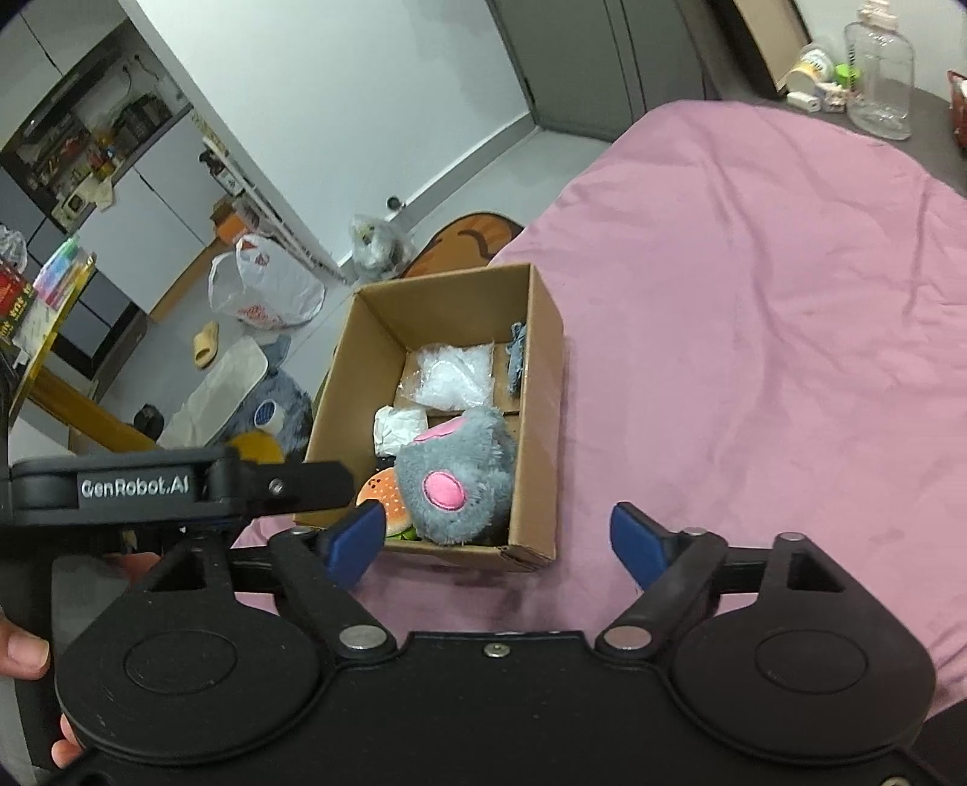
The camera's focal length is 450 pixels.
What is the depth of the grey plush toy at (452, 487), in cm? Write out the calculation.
Real size ≈ 6.6 cm
Endpoints: (407, 507), (515, 460)
Size in the image = √((515 − 407)² + (507 − 460)²) = 118 px
Distance = focal length × real size ÷ size in the image = 450 × 6.6 ÷ 118 = 25.2 cm
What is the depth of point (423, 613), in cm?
30.8
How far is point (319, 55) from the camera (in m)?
0.870
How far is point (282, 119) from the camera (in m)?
0.922
